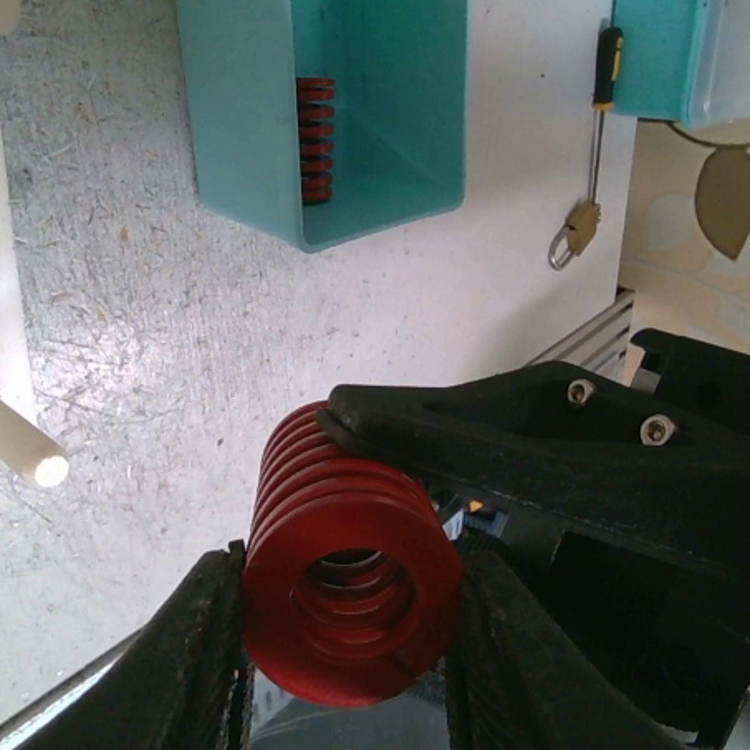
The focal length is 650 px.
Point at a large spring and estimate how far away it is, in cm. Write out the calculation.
Position in the image: (351, 575)
Edge pixels: (332, 705), (371, 460)
Size in pixels = √((371 - 332)² + (705 - 460)²) = 248 px
True size ≈ 3.4 cm
Distance = focal length × true size / size in pixels = 650 × 3.4 / 248 = 8.9 cm
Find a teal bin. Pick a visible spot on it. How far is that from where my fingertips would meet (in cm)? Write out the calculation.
Where the fingertips would meet: pixel (358, 587), depth ≈ 9.5 cm
Teal bin: pixel (373, 22), depth ≈ 30.4 cm
Forward = object depth - fingertip depth = 30.4 - 9.5 = 20.9 cm
Right of the fingertips ≈ 0.9 cm
Down from the fingertips ≈ -19.3 cm
Straight-line distance = √(forward² + right² + down²) = √(20.9² + 0.9² + (-19.3)²) = 28.5 cm
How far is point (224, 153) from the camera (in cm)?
25.5
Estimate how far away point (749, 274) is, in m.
0.629
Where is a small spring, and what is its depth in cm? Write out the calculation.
Position in the image: (315, 88)
Edge pixels: (316, 78), (316, 202)
Size in pixels = 202 - 78 = 124 px
True size ≈ 5.2 cm
Distance = focal length × true size / size in pixels = 650 × 5.2 / 124 = 27.3 cm
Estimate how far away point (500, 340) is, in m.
0.525
